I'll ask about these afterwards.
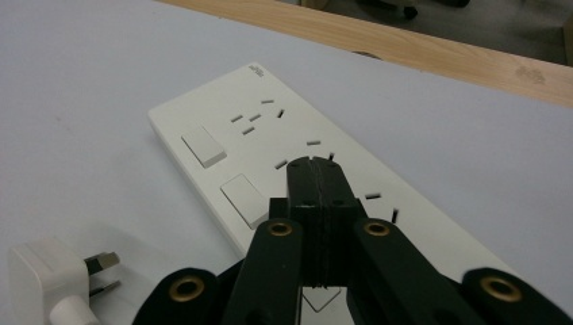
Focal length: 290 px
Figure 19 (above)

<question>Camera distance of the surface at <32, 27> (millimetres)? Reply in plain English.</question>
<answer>From the viewpoint of this photo, the surface at <32, 27> is 291 millimetres away.</answer>
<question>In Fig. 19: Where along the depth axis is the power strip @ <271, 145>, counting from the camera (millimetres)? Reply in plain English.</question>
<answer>The image puts the power strip @ <271, 145> at a depth of 163 millimetres.</answer>
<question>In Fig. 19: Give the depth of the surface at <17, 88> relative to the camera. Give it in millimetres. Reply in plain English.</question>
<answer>The z-distance from the camera to the surface at <17, 88> is 234 millimetres.</answer>
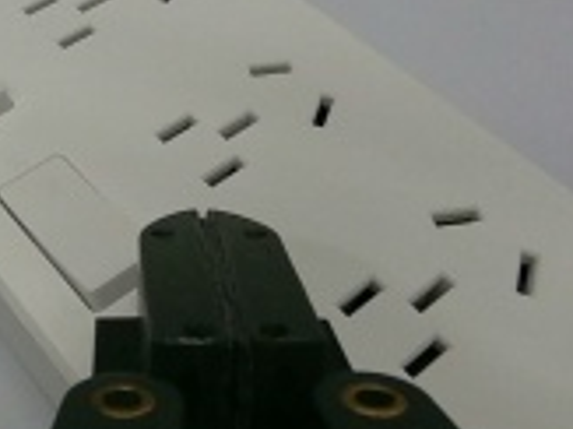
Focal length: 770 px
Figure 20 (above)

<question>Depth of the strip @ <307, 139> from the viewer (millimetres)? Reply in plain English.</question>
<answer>Seen from the camera, the strip @ <307, 139> lies at a depth of 136 millimetres.</answer>
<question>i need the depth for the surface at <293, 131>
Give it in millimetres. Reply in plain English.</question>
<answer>From the viewpoint of this photo, the surface at <293, 131> is 137 millimetres away.</answer>
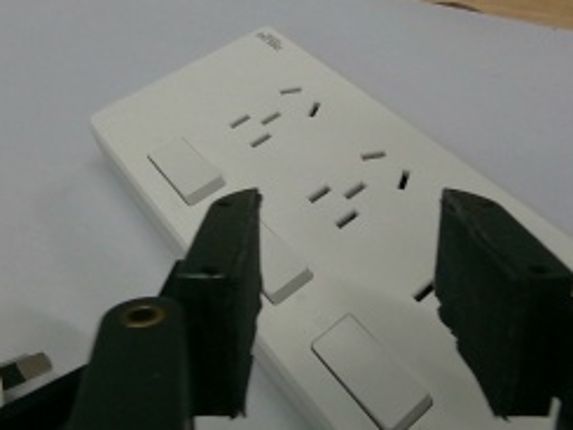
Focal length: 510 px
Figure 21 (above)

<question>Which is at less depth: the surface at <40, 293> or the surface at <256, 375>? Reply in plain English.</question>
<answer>In the depth comparison of the surface at <40, 293> and the surface at <256, 375>, the closer one is the surface at <256, 375>.</answer>
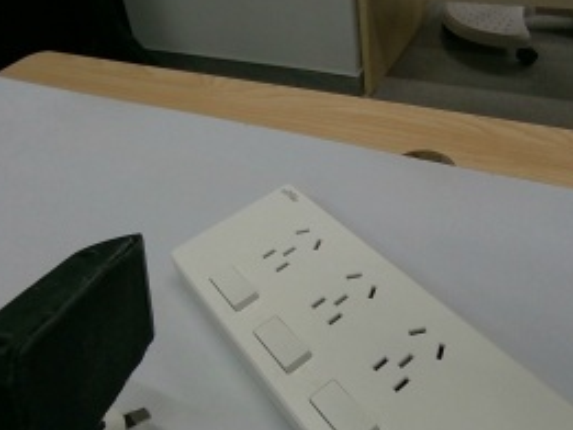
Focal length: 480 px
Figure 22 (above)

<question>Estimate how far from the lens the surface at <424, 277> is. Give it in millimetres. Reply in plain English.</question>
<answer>The z-distance from the camera to the surface at <424, 277> is 259 millimetres.</answer>
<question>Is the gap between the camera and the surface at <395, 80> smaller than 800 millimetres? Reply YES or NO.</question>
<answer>NO</answer>
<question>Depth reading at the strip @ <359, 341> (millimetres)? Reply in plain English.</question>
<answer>Measured from the camera, the strip @ <359, 341> is 210 millimetres away.</answer>
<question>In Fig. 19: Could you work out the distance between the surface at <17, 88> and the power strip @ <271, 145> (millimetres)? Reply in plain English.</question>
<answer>A string stretched from the surface at <17, 88> to the power strip @ <271, 145> would measure 225 millimetres.</answer>
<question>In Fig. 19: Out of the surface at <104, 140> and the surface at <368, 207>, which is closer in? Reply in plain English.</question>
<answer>Between the surface at <104, 140> and the surface at <368, 207>, the one closer to the camera is the surface at <368, 207>.</answer>
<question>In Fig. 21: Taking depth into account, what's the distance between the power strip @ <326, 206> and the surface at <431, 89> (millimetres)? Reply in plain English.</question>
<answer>The power strip @ <326, 206> and the surface at <431, 89> are 96 millimetres apart.</answer>
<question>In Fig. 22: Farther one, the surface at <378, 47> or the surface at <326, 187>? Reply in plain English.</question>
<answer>Of the two, the surface at <378, 47> and the surface at <326, 187>, the farther is the surface at <378, 47>.</answer>
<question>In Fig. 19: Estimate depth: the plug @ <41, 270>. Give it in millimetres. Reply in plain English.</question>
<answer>Along the camera's viewing axis, the plug @ <41, 270> is 109 millimetres out.</answer>
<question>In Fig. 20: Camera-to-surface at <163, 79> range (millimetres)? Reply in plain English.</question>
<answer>The surface at <163, 79> sits 141 millimetres from the camera.</answer>
